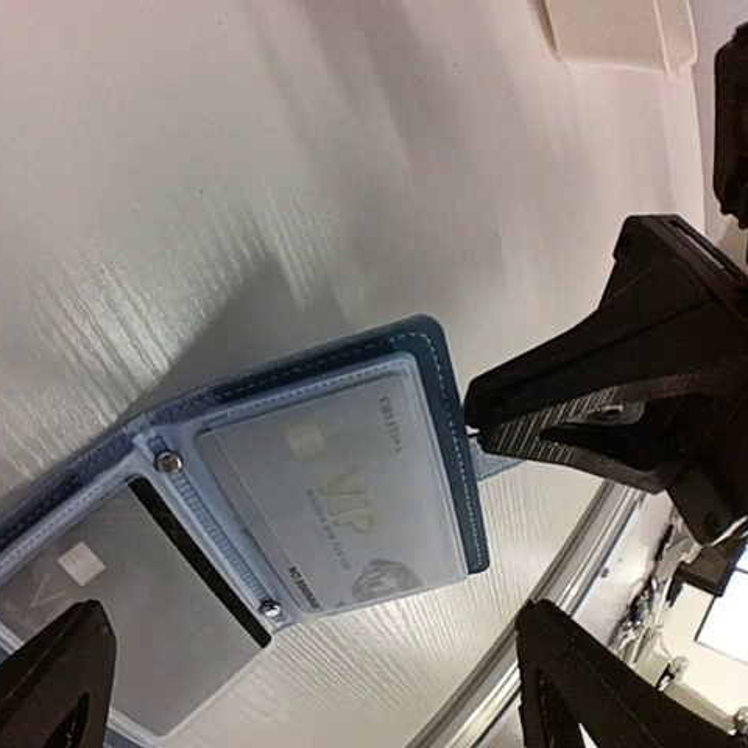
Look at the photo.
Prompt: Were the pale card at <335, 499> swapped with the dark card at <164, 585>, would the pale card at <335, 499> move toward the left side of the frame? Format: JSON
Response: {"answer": "yes"}

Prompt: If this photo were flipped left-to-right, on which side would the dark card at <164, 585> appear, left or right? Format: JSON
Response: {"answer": "right"}

